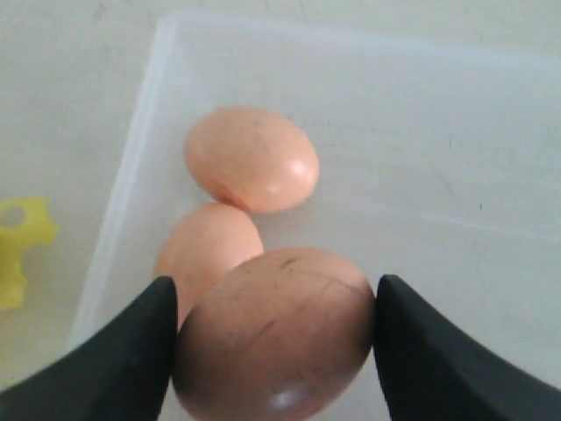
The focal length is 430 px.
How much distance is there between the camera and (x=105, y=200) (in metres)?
0.213

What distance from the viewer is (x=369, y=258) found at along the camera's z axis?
0.200 m

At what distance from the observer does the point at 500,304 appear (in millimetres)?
192

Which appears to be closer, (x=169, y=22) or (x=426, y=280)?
(x=426, y=280)

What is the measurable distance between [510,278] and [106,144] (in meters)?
0.203

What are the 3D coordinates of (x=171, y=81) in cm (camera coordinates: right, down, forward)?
(-5.7, -5.9, 23.1)

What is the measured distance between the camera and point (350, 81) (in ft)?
0.743

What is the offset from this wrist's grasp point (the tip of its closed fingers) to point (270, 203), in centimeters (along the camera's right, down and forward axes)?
(-0.3, -2.7, 6.0)

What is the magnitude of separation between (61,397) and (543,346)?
0.632 ft

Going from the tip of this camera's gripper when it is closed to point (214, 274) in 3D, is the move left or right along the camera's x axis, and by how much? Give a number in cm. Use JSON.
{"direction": "left", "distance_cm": 2.3}

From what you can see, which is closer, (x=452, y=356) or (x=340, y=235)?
(x=452, y=356)

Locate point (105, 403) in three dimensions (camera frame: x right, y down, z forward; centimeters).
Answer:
(-2.7, 3.3, 6.9)

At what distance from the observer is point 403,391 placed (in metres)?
0.099

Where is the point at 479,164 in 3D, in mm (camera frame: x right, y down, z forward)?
(97, -14, 211)

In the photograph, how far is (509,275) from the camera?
0.642ft

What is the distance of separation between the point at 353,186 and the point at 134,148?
0.112 meters

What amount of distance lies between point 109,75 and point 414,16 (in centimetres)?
16.8

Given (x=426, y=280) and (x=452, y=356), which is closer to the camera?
(x=452, y=356)

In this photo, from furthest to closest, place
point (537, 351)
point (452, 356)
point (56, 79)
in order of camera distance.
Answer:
point (56, 79) > point (537, 351) > point (452, 356)

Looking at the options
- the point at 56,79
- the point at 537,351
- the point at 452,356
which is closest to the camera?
the point at 452,356

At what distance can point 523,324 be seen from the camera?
0.622 ft

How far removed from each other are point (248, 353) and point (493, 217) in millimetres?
154

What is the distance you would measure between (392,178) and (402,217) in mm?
20

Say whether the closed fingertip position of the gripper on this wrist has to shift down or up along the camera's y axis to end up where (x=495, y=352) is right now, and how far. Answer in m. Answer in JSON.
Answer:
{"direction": "down", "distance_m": 0.036}

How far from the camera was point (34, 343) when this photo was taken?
0.194 m

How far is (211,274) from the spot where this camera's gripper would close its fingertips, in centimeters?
4.6

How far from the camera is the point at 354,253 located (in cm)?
20.1
